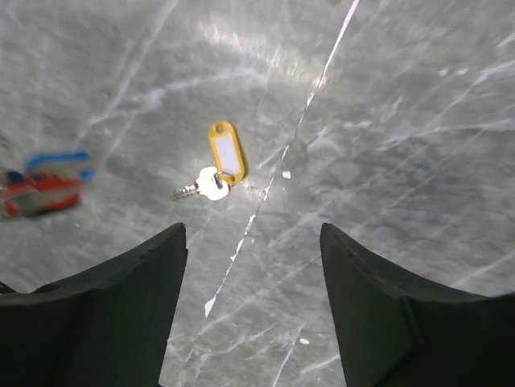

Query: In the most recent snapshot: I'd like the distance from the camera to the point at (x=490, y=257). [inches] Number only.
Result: 8.5
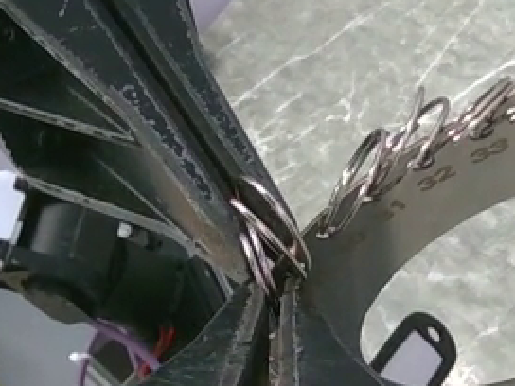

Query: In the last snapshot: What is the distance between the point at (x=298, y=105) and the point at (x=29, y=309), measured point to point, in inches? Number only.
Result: 13.6
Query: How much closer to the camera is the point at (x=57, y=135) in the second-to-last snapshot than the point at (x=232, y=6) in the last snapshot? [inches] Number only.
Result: 18.3
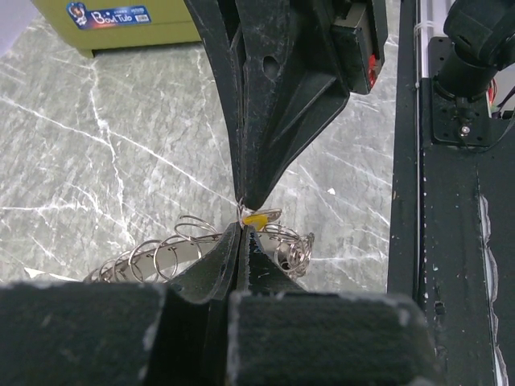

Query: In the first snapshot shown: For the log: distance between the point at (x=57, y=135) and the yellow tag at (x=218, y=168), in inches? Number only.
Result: 6.2
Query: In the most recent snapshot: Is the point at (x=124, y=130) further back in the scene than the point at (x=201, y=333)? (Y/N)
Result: Y
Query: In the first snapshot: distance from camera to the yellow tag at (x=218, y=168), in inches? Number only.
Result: 9.7
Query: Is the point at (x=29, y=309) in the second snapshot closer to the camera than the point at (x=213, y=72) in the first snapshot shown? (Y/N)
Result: N
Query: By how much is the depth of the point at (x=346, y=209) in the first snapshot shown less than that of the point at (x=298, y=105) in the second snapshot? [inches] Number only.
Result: 14.5
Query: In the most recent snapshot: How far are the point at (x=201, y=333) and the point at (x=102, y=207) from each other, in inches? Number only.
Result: 16.5
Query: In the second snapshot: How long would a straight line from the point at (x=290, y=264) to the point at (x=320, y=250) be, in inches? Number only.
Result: 0.3
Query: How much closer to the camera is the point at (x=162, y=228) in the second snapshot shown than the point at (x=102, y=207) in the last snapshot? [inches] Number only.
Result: 9.7
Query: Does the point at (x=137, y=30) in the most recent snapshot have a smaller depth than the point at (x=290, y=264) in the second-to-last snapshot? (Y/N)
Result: N
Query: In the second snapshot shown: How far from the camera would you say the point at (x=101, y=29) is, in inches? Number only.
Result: 5.7
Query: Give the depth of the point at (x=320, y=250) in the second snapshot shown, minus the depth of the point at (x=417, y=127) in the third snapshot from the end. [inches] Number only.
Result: -2.3
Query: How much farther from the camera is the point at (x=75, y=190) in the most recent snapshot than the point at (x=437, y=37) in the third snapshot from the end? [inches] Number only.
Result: 9.5
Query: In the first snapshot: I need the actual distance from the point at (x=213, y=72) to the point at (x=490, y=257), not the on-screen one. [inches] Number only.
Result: 9.2
